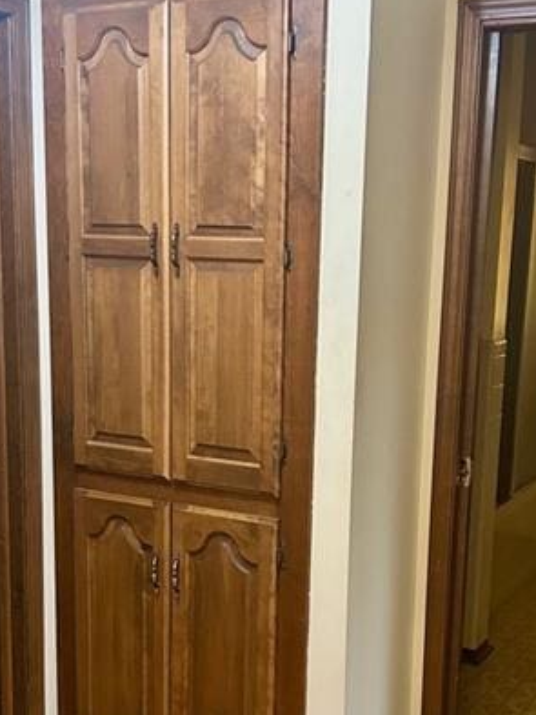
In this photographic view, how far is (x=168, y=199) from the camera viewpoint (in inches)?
98.5

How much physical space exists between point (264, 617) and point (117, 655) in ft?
1.66

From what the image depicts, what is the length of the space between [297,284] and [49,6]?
99 centimetres

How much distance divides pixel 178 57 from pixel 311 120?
39 cm

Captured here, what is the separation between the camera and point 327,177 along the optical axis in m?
2.31

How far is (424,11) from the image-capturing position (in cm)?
251

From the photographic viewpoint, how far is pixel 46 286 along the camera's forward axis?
2.74m

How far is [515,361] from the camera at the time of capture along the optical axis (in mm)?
3995

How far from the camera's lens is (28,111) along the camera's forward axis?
2692 mm

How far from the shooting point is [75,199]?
2655mm

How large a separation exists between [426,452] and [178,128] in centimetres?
106

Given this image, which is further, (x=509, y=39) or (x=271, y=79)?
(x=509, y=39)

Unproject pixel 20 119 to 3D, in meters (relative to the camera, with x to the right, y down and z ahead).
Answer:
(-0.64, -0.61, 2.68)

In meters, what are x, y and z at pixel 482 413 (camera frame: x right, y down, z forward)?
(0.70, 0.19, 3.29)

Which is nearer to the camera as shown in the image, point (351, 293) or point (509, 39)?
point (351, 293)

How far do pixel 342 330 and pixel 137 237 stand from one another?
60cm

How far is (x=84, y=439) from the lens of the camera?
107 inches

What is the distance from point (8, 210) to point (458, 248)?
1.18 metres

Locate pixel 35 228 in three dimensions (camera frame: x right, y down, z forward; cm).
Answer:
(-62, -34, 273)

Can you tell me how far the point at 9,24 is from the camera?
8.67 feet

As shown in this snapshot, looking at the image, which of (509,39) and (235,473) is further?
(509,39)
